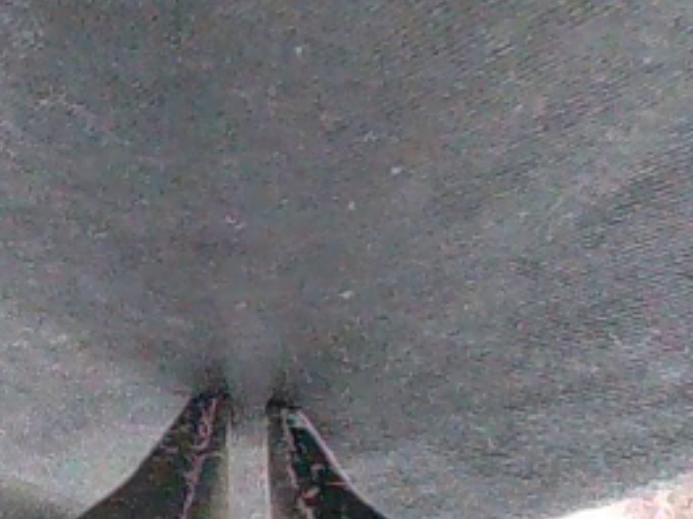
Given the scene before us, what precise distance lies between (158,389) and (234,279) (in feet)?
0.104

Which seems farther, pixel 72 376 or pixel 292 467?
pixel 72 376

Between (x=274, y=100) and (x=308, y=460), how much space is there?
0.046m

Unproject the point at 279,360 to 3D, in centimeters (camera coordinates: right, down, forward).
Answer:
(-0.9, 1.3, 13.5)

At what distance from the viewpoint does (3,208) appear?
0.115m

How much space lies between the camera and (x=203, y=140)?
0.103 metres

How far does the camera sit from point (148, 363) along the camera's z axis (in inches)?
5.52

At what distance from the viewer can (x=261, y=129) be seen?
0.100 m

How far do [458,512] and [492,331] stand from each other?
0.151ft

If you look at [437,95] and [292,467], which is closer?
[437,95]

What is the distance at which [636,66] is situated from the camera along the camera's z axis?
0.089 m

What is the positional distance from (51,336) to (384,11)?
73 mm

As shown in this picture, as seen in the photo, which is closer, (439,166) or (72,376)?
(439,166)

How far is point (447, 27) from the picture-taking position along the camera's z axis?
0.088 m

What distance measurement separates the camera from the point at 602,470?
135 mm

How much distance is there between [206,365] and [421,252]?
4.1 centimetres

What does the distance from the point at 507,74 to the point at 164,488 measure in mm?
55

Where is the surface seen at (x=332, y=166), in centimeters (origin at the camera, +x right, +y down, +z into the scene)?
(-0.2, -0.9, 10.3)

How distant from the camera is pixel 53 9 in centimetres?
9.1

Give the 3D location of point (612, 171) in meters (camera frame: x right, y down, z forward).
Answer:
(0.025, -0.008, 0.098)

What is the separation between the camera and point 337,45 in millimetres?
91

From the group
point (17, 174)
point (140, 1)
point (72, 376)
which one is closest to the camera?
point (140, 1)

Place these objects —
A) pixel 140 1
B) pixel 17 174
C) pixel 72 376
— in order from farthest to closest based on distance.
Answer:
pixel 72 376
pixel 17 174
pixel 140 1
